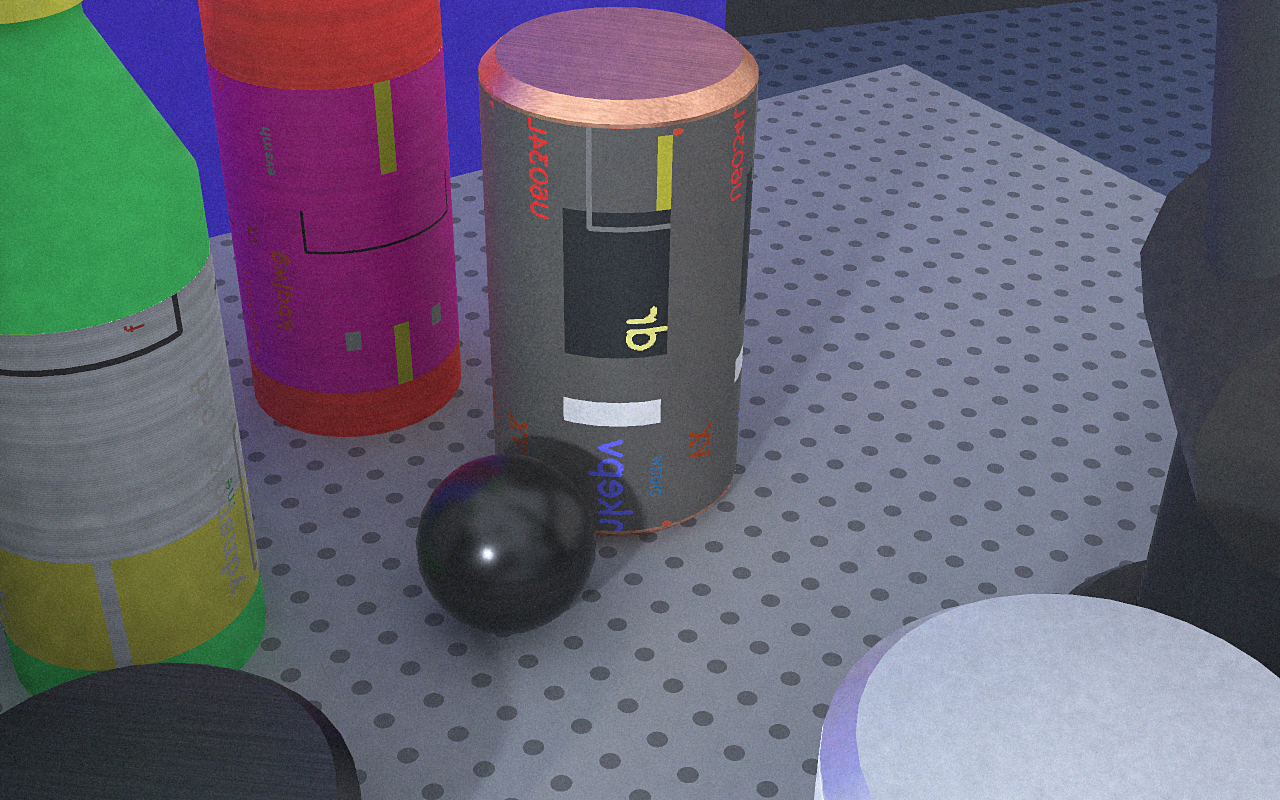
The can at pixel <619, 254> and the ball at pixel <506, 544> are 2.8 inches apart.
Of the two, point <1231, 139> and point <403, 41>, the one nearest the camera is point <1231, 139>.
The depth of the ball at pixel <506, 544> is 14.1 inches.
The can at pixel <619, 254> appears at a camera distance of 14.3 inches.
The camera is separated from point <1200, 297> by 10.8 inches.
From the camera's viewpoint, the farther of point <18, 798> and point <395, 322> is point <395, 322>.
